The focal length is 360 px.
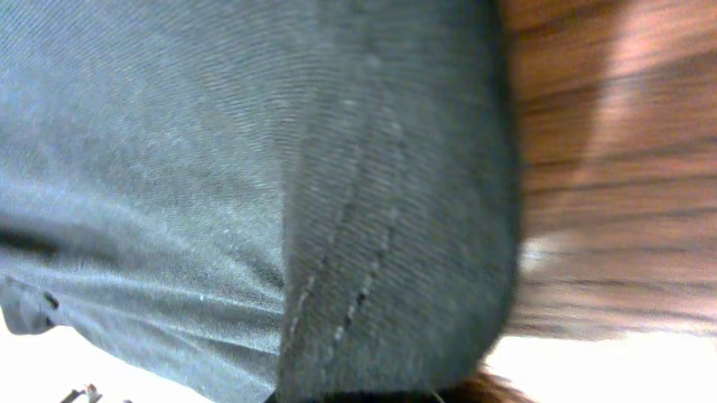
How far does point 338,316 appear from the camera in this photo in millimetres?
80
